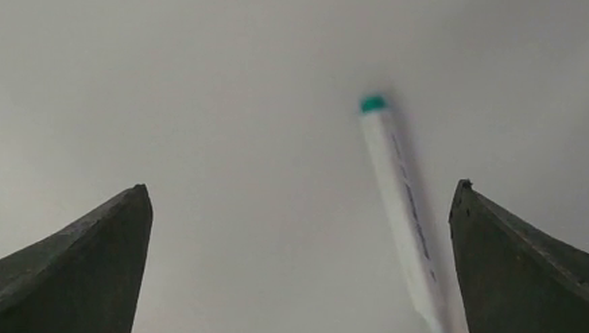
Depth comparison of the spot at pixel (445, 28) and the spot at pixel (499, 248): the farther is the spot at pixel (445, 28).
In this photo, of the spot at pixel (31, 282) and the spot at pixel (338, 124), the more distant one is the spot at pixel (338, 124).
The spot at pixel (511, 171) appears at a camera distance of 246mm.
Seen from the camera, the spot at pixel (566, 263) lies at a depth of 97mm.
From the lens, the spot at pixel (20, 15) is about 273mm away.
A straight line from the spot at pixel (511, 171) to the spot at pixel (20, 15) would be 236mm long.
